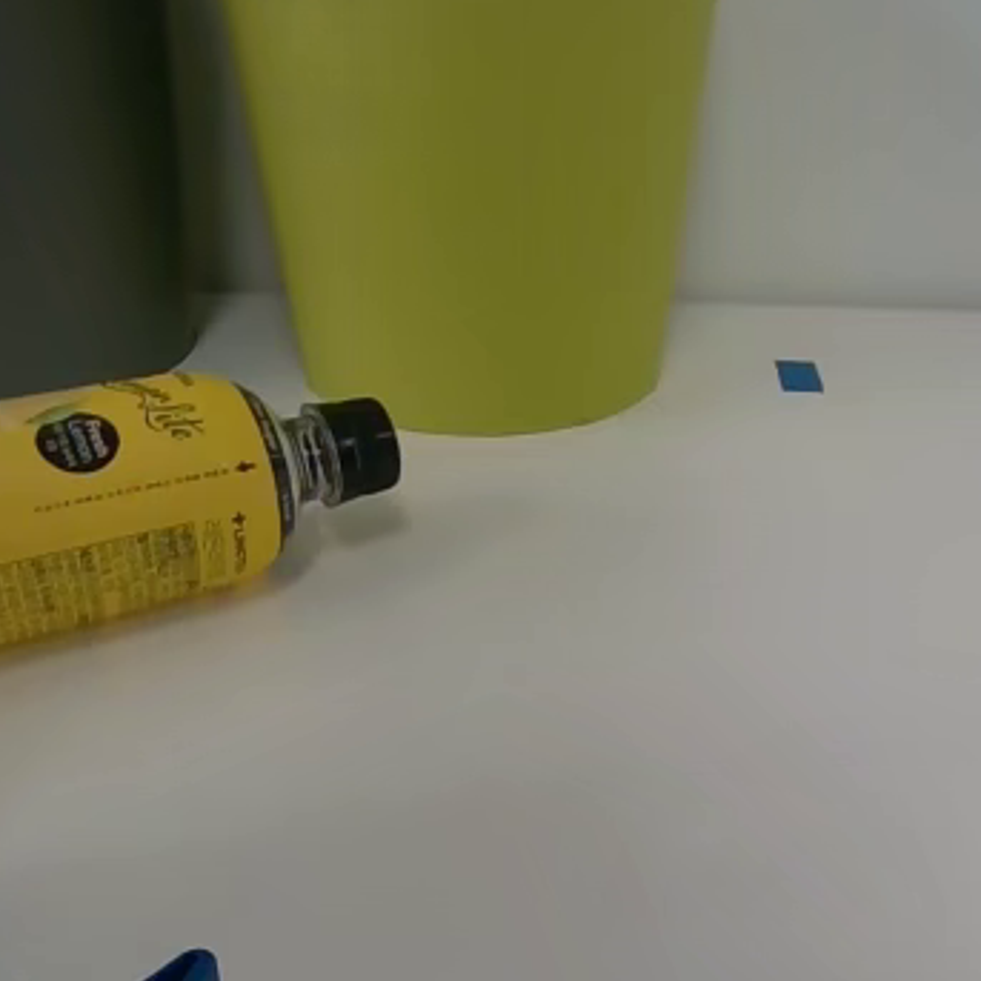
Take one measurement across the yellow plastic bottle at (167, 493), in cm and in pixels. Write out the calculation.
Physical size: about 6.3 cm
Edge pixels: (148, 379), (185, 602)
Apparent size = sqrt((185 - 148)^2 + (602 - 379)^2) = 226 px
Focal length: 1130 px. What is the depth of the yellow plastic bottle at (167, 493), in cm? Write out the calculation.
Distance from the camera = focal length * physical size / apparent size = 1130 * 6.3 / 226 = 31.5 cm
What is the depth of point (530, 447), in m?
0.435
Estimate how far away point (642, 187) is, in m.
0.413
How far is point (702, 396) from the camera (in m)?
0.487
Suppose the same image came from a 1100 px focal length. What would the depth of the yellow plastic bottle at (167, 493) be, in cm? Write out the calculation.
Distance from the camera = focal length * physical size / apparent size = 1100 * 6.3 / 226 = 30.7 cm
